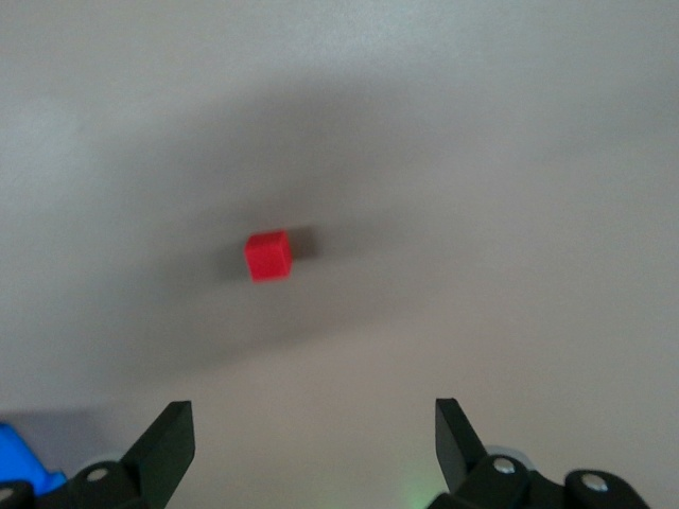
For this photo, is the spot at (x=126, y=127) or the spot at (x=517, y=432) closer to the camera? spot at (x=126, y=127)
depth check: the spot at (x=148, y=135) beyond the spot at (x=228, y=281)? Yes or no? No.
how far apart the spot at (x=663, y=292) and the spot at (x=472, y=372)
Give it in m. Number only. 0.22
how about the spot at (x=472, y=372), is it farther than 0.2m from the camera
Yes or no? Yes.
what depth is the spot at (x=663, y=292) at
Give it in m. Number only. 0.43
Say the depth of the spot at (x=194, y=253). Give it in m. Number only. 0.42
